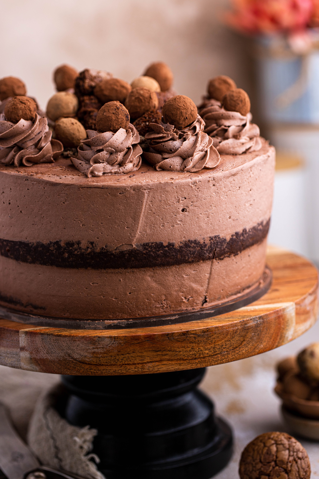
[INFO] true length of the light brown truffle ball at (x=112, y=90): 0.027 meters
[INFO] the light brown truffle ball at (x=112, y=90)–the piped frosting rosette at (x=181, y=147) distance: 0.083 meters
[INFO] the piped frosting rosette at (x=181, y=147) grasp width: 0.046 meters
